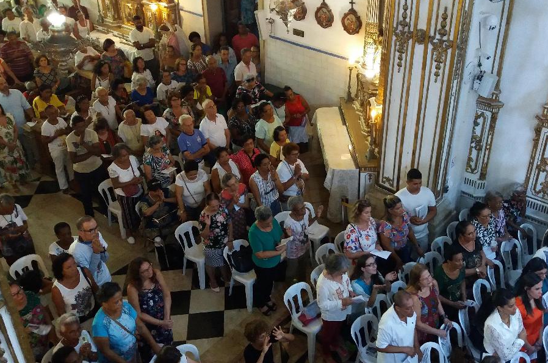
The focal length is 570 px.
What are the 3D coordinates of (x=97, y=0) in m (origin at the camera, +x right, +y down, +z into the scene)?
(-3.77, -3.87, 12.19)

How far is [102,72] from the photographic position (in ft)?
27.4

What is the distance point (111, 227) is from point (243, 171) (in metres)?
1.88

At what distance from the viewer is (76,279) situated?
4790mm

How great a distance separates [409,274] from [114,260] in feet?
11.2

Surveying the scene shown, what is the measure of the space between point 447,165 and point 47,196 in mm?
5164

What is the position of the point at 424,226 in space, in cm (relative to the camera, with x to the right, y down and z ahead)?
(157, 47, 592)

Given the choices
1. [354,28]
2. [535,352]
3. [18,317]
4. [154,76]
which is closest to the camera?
[18,317]

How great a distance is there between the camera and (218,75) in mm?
8651

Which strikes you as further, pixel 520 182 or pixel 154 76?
pixel 154 76

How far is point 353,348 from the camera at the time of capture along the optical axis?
5153 mm

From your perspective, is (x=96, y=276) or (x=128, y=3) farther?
(x=128, y=3)

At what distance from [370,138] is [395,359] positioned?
3139mm

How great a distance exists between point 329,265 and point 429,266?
1.52m

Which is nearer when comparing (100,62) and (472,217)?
(472,217)

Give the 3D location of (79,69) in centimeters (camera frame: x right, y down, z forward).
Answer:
(-318, -183, 932)

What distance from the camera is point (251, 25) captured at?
10675mm

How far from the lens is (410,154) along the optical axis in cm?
611

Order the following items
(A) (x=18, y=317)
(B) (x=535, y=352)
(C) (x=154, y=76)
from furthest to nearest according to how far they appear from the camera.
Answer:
(C) (x=154, y=76), (B) (x=535, y=352), (A) (x=18, y=317)

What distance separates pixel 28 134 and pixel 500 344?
636cm

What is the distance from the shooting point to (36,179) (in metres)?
8.07

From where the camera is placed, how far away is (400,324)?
13.9 ft

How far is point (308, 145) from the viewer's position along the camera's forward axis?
8.59 metres
